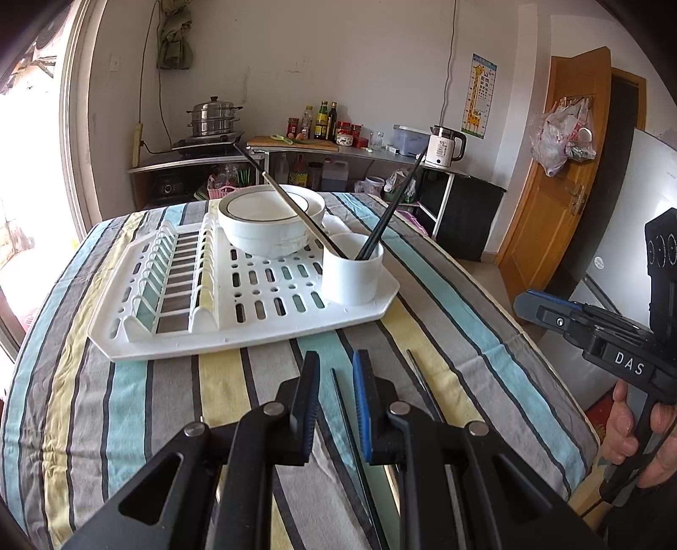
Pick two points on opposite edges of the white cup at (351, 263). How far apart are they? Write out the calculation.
Real span ≈ 8.9 cm
Edge pixels: (346, 305), (356, 234)
Apparent span = √((356 - 346)² + (305 - 234)²) = 72 px
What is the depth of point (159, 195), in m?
1.127
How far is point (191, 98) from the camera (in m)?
1.090
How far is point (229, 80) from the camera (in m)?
1.087
